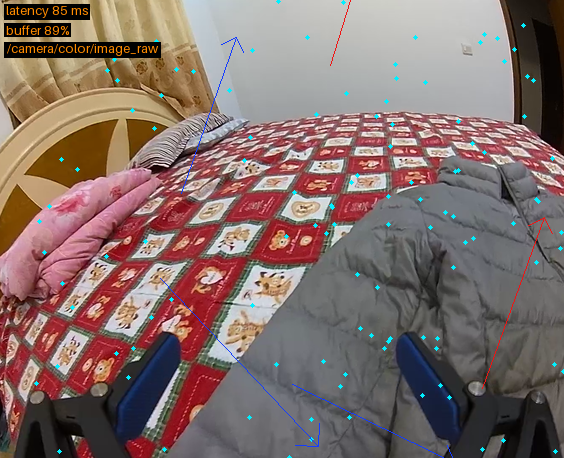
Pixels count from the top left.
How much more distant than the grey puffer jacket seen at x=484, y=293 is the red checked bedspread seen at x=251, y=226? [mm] 283 mm.
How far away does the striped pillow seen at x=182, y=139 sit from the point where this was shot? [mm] 1120 mm.
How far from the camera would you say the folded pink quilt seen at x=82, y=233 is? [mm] 495 mm.
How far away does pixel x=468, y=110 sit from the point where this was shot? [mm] 1551 mm.
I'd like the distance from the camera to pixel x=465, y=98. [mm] 1505 mm.
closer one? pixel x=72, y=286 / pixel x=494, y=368 Pixel x=494, y=368.
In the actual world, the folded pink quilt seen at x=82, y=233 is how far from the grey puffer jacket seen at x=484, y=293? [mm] 732 mm.
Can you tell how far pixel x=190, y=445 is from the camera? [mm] 139 mm.
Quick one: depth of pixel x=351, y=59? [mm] 1709 mm.
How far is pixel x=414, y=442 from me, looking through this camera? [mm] 103 mm.
